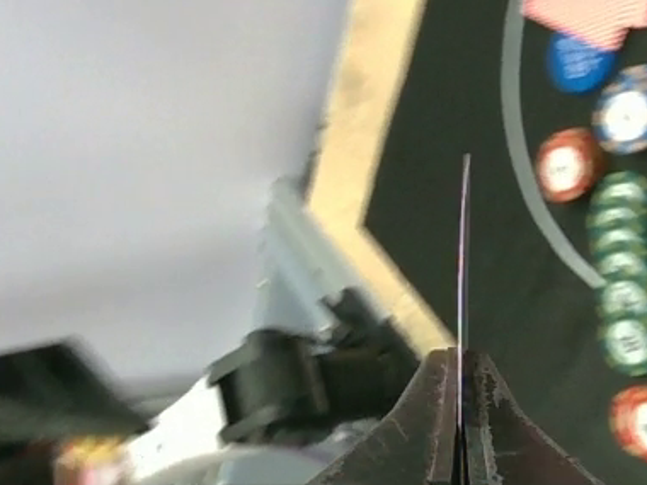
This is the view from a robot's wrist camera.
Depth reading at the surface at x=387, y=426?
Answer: Its depth is about 10.1 centimeters.
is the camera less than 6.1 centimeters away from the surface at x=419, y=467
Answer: no
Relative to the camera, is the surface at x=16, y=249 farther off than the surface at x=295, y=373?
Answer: yes
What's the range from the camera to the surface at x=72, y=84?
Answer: Around 71.5 centimeters.
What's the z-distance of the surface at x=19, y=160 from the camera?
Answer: 73.8 centimeters from the camera.
